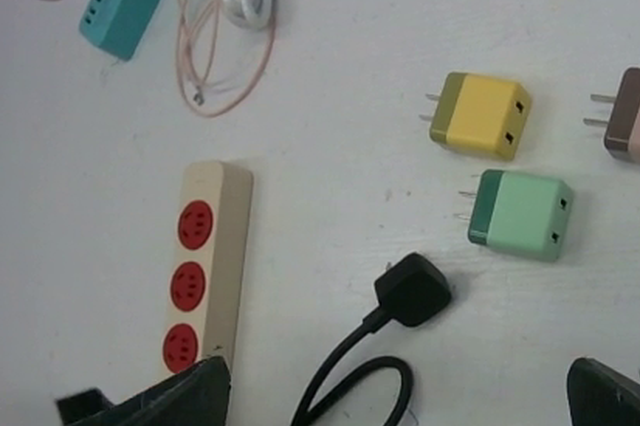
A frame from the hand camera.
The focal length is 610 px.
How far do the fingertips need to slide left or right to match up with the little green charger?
right: 0.062 meters
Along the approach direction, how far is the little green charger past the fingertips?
about 0.149 meters
